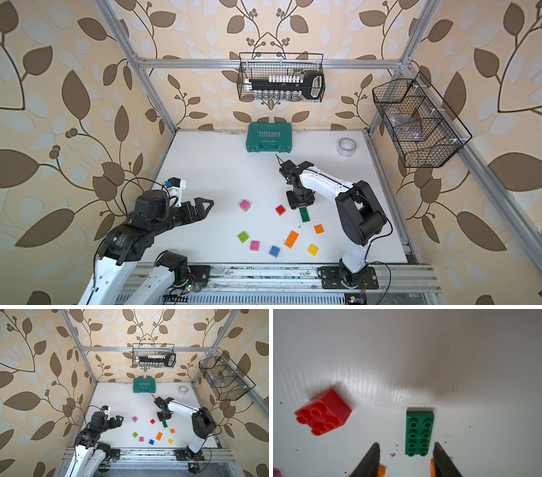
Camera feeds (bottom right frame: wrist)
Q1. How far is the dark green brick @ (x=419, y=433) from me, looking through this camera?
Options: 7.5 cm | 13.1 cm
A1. 13.1 cm

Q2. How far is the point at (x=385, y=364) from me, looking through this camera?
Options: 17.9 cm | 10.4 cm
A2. 10.4 cm

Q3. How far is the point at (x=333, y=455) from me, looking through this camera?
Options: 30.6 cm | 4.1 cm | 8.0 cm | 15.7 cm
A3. 15.7 cm

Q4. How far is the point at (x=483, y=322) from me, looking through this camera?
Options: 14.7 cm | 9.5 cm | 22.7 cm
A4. 9.5 cm

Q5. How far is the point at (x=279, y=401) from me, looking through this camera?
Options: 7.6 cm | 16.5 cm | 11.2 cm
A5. 11.2 cm

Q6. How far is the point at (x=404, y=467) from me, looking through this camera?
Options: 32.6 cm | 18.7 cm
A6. 18.7 cm

